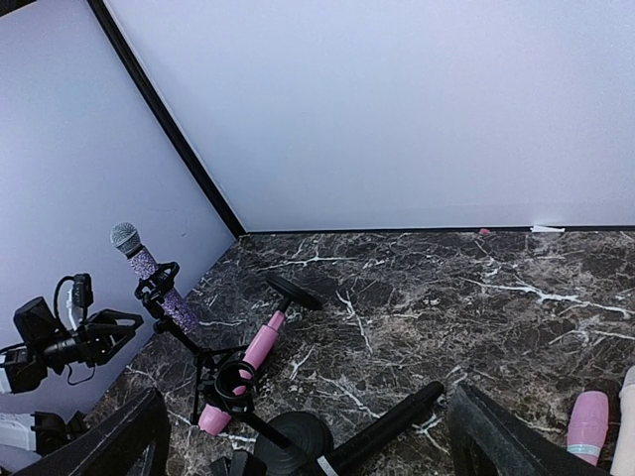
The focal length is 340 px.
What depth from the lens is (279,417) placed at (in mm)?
440

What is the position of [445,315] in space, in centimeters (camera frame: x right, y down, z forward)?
(20.4, 11.4, 46.9)

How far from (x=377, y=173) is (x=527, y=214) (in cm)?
30.0

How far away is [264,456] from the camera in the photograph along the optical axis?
39.2 cm

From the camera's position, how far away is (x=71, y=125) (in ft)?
2.23

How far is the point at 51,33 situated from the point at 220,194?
0.70 metres

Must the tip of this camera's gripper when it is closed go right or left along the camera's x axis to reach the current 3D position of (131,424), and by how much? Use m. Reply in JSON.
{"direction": "left", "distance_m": 0.047}

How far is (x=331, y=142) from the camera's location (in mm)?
661

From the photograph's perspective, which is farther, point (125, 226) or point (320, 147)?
point (320, 147)

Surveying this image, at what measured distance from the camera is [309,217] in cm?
85.5

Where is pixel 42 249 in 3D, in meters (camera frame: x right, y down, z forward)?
(-0.629, 0.025, 0.634)

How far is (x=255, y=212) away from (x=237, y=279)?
0.731 feet

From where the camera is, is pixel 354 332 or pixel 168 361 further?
pixel 168 361

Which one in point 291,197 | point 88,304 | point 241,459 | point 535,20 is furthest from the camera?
point 291,197

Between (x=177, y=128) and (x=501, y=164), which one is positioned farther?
(x=177, y=128)

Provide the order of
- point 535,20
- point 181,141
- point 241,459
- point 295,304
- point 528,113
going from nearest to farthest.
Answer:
point 241,459 < point 535,20 < point 528,113 < point 295,304 < point 181,141

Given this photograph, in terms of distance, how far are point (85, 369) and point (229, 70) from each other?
80.1 cm

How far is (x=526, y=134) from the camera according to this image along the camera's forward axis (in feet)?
1.44

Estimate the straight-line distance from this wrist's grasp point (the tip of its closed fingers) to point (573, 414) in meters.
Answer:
0.34

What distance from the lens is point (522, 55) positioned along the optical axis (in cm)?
36.5

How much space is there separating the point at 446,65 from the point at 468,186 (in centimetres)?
22.0

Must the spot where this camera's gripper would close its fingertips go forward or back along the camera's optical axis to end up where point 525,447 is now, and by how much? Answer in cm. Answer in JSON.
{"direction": "back", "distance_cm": 3.8}

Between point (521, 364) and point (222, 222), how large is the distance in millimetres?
899

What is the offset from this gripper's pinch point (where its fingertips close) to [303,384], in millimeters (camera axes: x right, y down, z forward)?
(-8, 171, 397)

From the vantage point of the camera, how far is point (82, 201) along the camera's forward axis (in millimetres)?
715

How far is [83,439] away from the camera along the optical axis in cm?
5.9

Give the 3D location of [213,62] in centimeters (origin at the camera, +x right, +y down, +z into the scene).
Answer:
(-20.9, -38.9, 66.5)
